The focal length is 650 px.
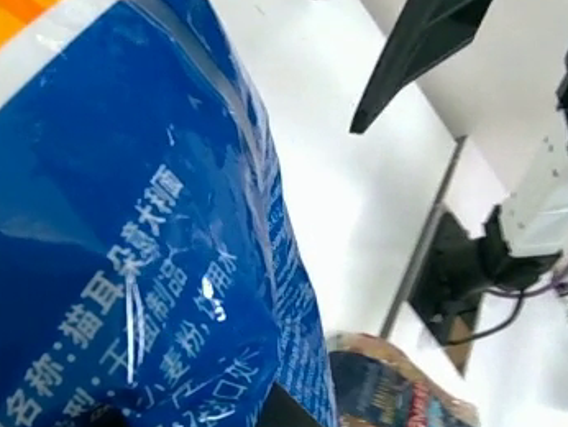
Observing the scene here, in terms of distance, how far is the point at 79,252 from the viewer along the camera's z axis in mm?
73

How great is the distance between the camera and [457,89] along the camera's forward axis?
0.978 meters

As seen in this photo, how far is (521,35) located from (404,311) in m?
0.428

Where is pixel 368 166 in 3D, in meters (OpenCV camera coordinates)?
(0.099, -0.055, 0.785)

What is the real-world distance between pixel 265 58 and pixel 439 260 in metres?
0.320

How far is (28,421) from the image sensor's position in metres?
0.073

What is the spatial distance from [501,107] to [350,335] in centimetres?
52.0

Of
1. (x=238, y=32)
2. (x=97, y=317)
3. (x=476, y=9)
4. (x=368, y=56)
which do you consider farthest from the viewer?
(x=368, y=56)

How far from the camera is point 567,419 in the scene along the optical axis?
0.939 metres

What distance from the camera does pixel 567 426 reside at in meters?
0.933

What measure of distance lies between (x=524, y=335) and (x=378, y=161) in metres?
0.350

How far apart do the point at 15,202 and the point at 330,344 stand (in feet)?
1.790

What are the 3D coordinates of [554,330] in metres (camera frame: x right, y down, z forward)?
(0.415, 0.182, 1.011)

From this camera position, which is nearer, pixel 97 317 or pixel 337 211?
pixel 97 317

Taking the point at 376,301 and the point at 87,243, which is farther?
the point at 376,301

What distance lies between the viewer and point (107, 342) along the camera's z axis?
2.87 inches

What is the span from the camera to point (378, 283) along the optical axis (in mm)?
718

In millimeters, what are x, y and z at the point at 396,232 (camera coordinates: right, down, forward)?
(133, 23, 782)

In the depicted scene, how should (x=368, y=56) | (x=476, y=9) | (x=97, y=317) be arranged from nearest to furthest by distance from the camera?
(x=97, y=317) < (x=476, y=9) < (x=368, y=56)

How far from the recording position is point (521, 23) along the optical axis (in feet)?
2.928

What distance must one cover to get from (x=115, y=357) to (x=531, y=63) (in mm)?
944

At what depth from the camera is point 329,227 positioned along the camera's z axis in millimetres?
687
